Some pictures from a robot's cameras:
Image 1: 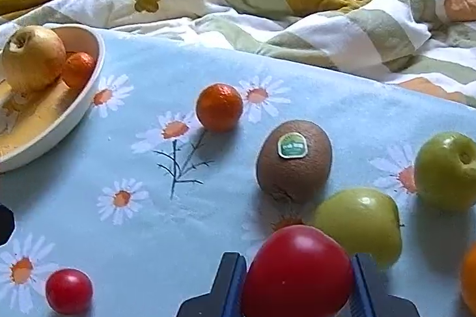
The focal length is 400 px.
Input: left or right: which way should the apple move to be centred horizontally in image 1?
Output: left
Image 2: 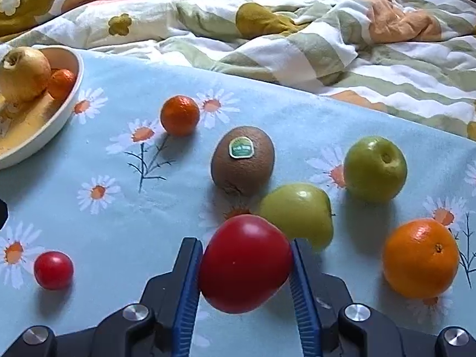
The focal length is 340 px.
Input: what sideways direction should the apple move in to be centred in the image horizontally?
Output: left
